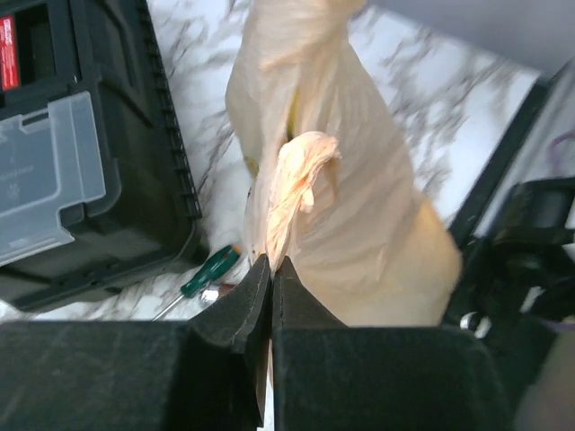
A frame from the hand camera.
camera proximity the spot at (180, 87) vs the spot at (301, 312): the spot at (301, 312)
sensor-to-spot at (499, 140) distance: 47.0cm
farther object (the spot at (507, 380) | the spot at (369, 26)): the spot at (369, 26)
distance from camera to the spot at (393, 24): 54.4cm
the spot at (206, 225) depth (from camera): 47.2cm
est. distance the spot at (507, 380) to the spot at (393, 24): 51.2cm
